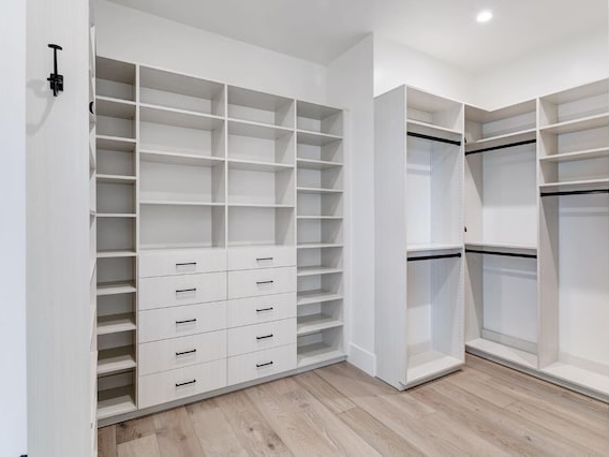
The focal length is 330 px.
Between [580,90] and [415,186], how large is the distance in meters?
1.37

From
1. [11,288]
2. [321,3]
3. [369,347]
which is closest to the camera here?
[11,288]

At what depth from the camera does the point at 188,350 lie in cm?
222

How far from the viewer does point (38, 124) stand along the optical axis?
82 centimetres

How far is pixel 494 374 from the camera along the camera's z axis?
2.64 meters

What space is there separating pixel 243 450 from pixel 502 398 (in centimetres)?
180

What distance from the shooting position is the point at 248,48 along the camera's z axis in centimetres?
285

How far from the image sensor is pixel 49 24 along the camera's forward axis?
0.87 meters

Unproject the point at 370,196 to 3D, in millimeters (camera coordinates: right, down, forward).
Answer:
(564, -269, 2755)

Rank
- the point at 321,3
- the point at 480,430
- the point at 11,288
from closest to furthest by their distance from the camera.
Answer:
1. the point at 11,288
2. the point at 480,430
3. the point at 321,3

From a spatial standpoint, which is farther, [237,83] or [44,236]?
[237,83]

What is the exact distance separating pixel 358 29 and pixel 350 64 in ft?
1.12

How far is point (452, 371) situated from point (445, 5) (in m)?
2.83

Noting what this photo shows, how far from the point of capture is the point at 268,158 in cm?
294

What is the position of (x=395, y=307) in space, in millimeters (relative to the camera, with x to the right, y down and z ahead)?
(698, 604, 2484)

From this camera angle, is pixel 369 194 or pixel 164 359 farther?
pixel 369 194

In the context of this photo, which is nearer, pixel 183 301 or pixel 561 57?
pixel 183 301

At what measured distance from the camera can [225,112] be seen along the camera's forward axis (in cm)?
240

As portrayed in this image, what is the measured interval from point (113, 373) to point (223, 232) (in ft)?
3.86

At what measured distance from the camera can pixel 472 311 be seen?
127 inches

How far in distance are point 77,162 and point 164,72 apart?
158 cm

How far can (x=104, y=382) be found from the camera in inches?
90.4

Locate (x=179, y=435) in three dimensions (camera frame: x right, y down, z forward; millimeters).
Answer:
(-734, 1218, 1947)
